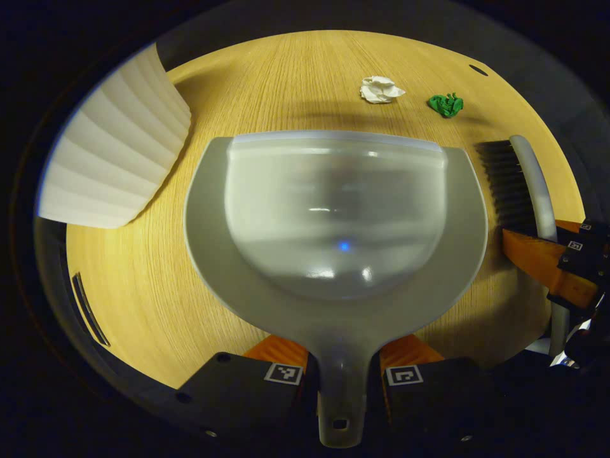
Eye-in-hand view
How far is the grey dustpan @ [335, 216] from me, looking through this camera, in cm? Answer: roughly 15.1 cm
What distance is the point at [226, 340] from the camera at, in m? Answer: roughly 0.161 m
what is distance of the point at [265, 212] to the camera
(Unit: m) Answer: roughly 0.155 m
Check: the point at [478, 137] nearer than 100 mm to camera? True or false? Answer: false
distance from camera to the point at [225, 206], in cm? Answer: roughly 15.6 cm
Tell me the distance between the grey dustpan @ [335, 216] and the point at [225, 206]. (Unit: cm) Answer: roughly 9.0 cm
